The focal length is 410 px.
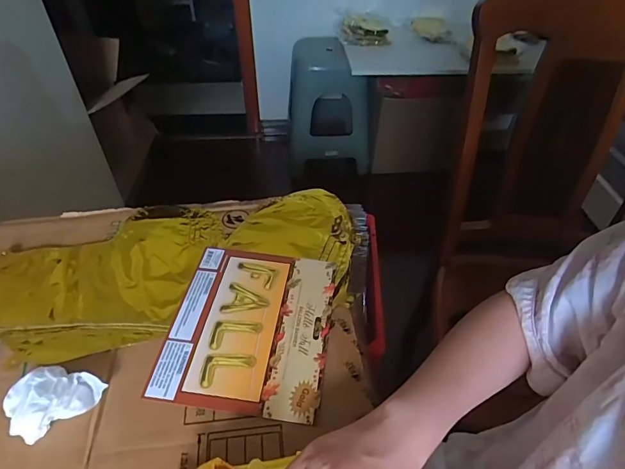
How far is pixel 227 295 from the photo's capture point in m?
0.46

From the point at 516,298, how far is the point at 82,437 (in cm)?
41.0

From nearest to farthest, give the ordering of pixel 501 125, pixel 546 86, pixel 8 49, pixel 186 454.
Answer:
pixel 186 454
pixel 546 86
pixel 8 49
pixel 501 125

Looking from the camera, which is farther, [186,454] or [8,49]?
[8,49]

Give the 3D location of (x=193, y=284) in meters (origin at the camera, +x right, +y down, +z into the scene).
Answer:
(-0.136, 0.057, 0.469)

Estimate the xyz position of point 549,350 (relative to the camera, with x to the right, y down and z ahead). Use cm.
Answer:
(20.4, 10.0, 35.4)

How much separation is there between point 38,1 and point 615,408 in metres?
1.31

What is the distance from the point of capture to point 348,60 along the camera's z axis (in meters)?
1.83

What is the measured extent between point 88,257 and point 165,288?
0.421 ft

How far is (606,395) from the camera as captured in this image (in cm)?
26.4

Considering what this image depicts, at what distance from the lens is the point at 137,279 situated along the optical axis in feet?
1.51

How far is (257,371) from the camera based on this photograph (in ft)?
1.31

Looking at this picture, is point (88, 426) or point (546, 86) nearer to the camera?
point (88, 426)

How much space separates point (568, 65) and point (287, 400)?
90.8 centimetres

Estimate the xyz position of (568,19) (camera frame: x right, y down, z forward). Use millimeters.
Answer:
(515, -433, 827)

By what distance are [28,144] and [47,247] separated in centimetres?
90.1

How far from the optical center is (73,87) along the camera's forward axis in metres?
1.15

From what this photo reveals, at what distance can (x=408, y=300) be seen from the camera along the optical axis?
5.125ft

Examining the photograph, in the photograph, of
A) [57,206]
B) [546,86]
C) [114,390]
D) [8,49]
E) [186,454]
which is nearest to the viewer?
[186,454]

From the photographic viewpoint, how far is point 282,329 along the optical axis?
43.2 cm

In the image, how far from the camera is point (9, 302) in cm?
45.7

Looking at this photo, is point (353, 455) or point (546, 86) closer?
point (353, 455)
